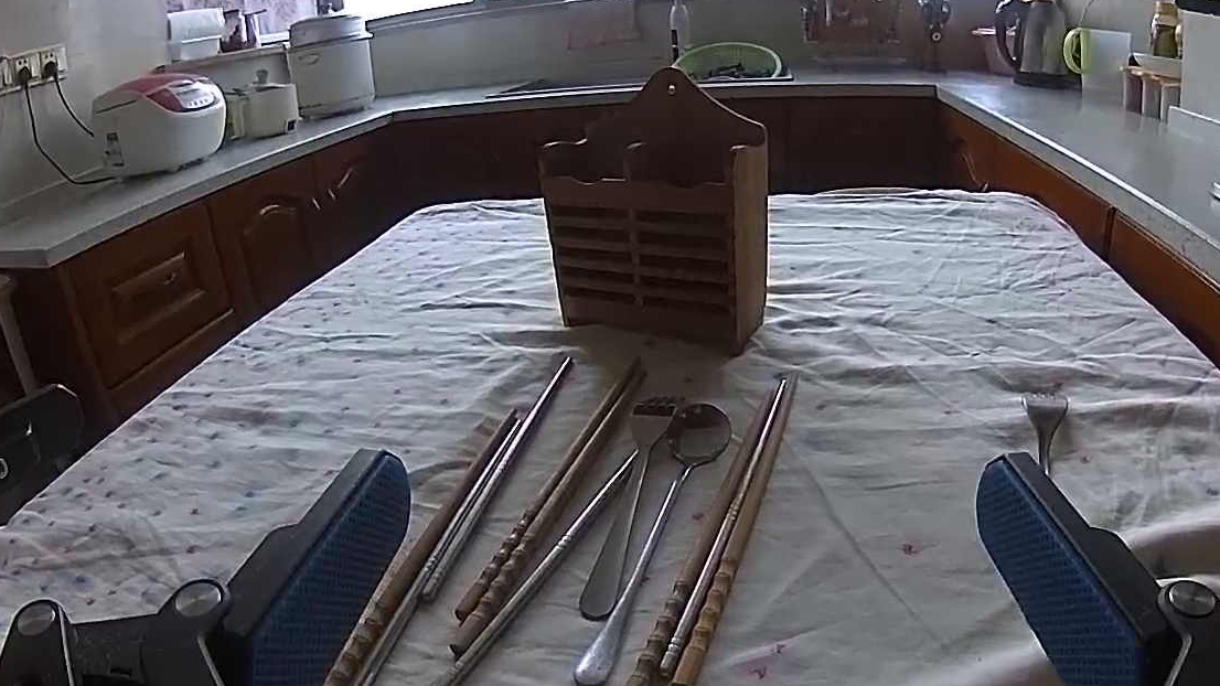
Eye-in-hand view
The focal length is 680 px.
Measure the width of the wooden utensil holder at [654, 204] from the image.
=> 15.6 cm
What distance is the wooden utensil holder at [654, 204] from the camera at?
=> 44.4 cm
Identify whichever of the kettle at [1028, 20] and the spoon at [697, 438] lies farther from the camera.
=> The kettle
